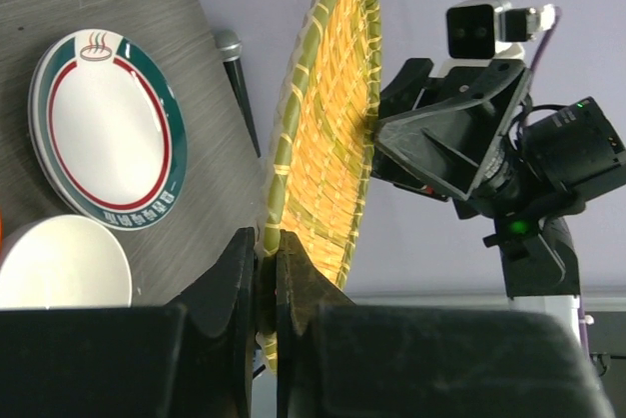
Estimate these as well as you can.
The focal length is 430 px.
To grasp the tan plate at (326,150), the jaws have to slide right.
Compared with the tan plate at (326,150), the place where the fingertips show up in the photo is lower.
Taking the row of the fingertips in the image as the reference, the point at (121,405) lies below it.
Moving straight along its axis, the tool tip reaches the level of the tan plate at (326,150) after 7 cm.
